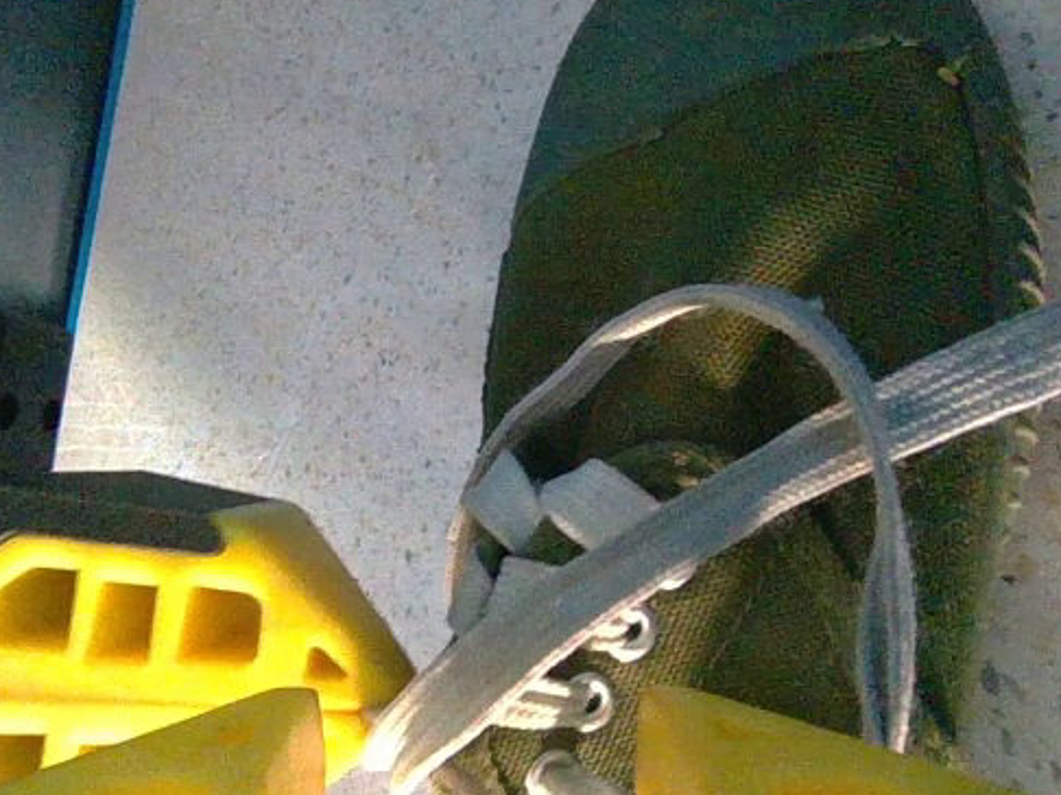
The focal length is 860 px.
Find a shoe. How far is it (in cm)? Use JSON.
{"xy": [776, 129], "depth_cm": 12.3}
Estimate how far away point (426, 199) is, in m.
0.26
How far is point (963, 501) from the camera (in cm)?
10.5
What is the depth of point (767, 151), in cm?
12.4
